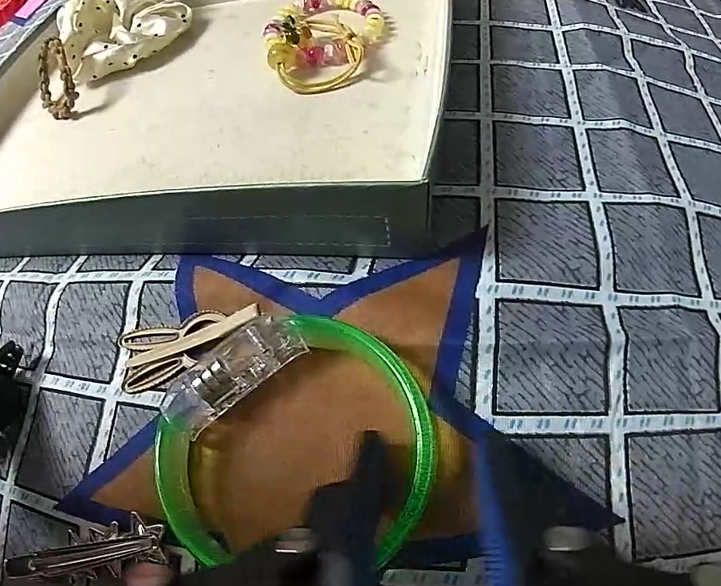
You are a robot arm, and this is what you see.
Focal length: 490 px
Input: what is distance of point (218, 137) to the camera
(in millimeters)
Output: 200 mm
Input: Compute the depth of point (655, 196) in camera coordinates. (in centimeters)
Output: 16.0 cm
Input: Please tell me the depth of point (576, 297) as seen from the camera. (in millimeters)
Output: 144 mm
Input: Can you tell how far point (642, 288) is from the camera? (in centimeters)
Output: 14.3 cm
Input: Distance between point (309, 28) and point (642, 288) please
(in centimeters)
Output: 19.0 cm
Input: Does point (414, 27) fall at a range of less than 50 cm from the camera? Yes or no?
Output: yes
